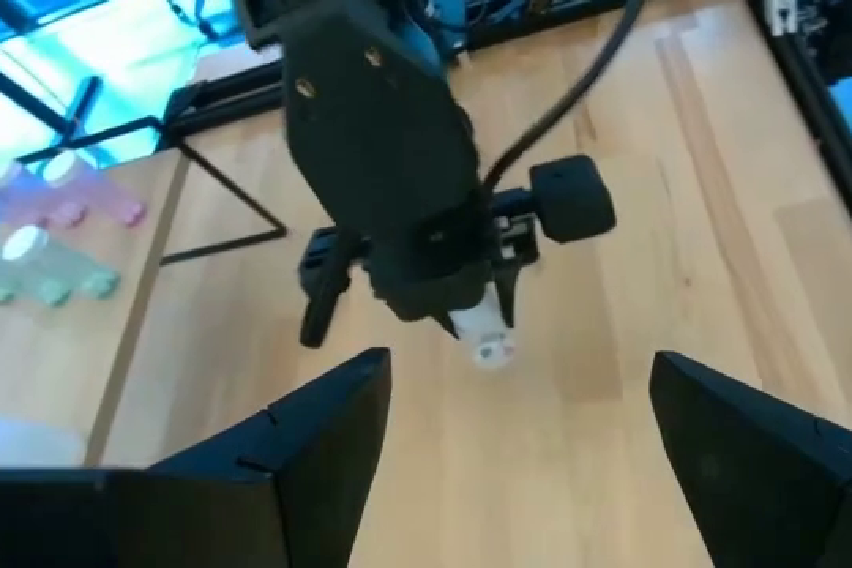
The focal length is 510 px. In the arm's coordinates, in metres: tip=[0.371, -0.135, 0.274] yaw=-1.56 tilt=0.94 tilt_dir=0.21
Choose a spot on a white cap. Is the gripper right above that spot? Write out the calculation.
White cap: at (24, 245)
Spot straight below the gripper: (605, 534)
Error right in the picture: about -0.331 m
Error up in the picture: about 0.157 m
Picture right, in the arm's axes = (cos(yaw), sin(yaw)) = (cos(-1.56), sin(-1.56)) = (0.011, -1.000)
Picture up, in the arm's axes = (-sin(yaw), cos(yaw)) = (1.000, 0.011)
Move = error right * picture right + error up * picture up = -0.331 * (0.011, -1.000) + 0.157 * (1.000, 0.011) = (0.153, 0.333) m
Target = tip + move = (0.371, -0.135) + (0.153, 0.333) = (0.524, 0.198) m
Length of the move = sqrt(0.153^2 + 0.333^2) = 0.366 m
Lined up (within 0.02 m)? 0.366 >= 0.02, so no
